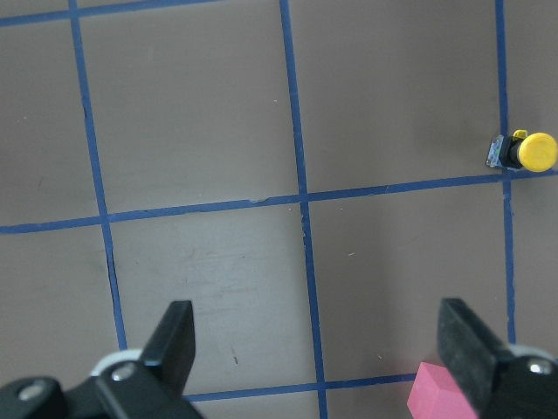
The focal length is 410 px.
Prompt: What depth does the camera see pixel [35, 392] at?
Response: Depth: 9.2 cm.

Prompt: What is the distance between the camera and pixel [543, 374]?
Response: It's 9.1 cm away.

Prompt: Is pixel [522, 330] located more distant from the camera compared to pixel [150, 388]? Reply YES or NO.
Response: YES

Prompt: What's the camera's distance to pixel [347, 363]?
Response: Maybe 50.1 cm.

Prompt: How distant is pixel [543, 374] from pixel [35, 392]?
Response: 11.5 cm or so.

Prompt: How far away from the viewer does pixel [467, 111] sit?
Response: It's 46.2 cm away.

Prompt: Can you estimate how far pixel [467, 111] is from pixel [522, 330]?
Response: It comes to 27.4 cm.

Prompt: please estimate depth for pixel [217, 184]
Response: I'd estimate 47.7 cm.

